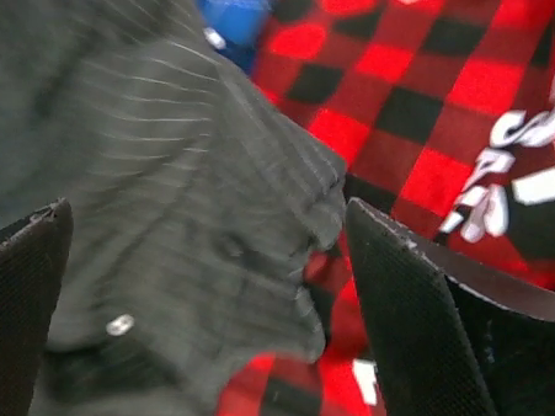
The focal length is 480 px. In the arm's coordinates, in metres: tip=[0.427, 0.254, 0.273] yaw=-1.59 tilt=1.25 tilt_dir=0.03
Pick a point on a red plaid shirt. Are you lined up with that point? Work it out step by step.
Red plaid shirt: at (467, 118)
Where the gripper would land if it went straight down: (242, 271)
Gap right in the image ≈ 0.152 m
Gap up in the image ≈ 0.098 m
Image right, in the arm's axes = (cos(yaw), sin(yaw)) = (cos(-1.59), sin(-1.59)) = (-0.019, -1.000)
Image up, in the arm's axes = (-sin(yaw), cos(yaw)) = (1.000, -0.019)
Move = gap right × image right + gap up × image up = 0.152 × (-0.019, -1.000) + 0.098 × (1.000, -0.019) = (0.095, -0.154) m
Goal = tip + move = (0.427, 0.254) + (0.095, -0.154) = (0.522, 0.100) m
Length of the move = √(0.095² + (-0.154)²) = 0.181 m
Lined up (within 0.02 m)? 0.181 ≥ 0.02, so no
